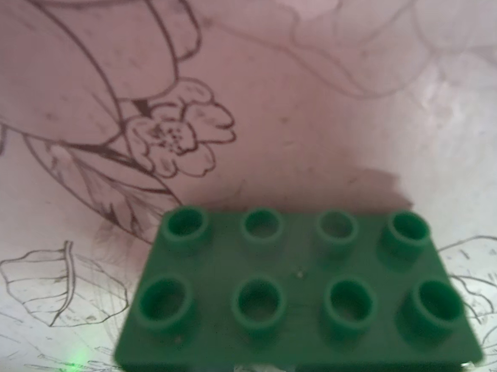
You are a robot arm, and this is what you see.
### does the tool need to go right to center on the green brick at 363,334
yes

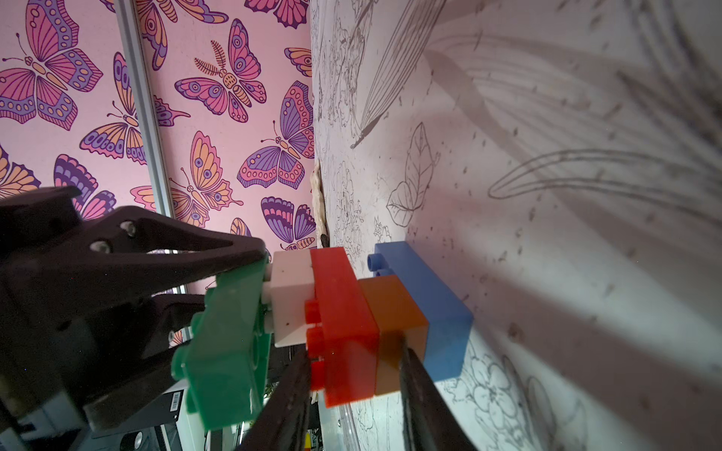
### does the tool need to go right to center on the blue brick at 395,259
yes

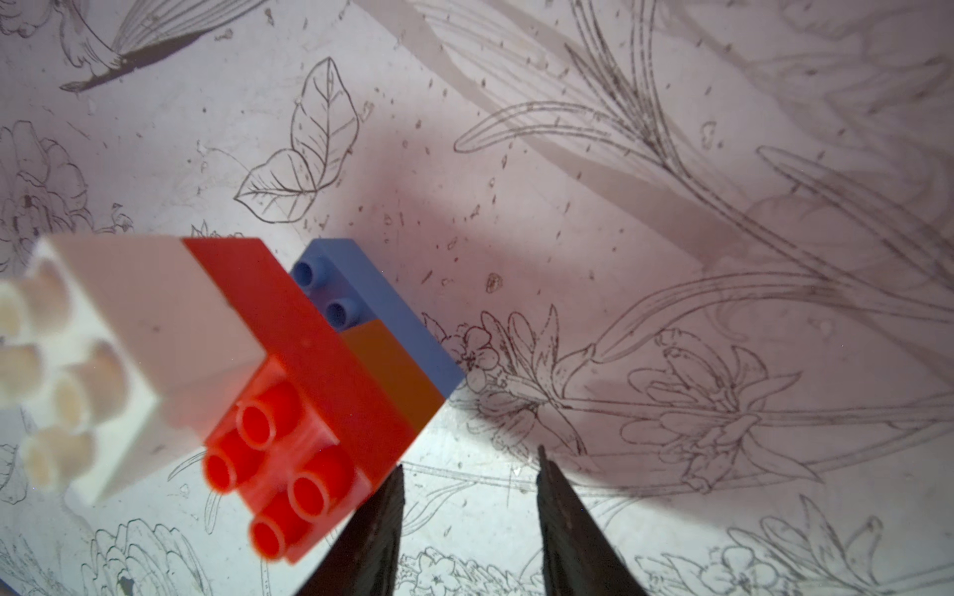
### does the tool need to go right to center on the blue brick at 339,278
no

